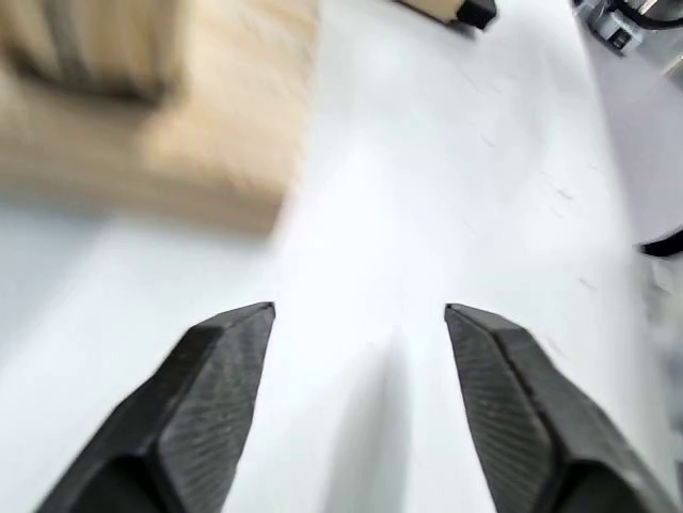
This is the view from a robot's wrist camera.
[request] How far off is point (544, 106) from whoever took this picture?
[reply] 22.6 cm
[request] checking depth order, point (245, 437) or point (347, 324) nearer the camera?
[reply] point (245, 437)
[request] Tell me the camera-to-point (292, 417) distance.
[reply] 9.4 cm
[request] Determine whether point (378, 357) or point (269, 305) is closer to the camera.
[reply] point (269, 305)
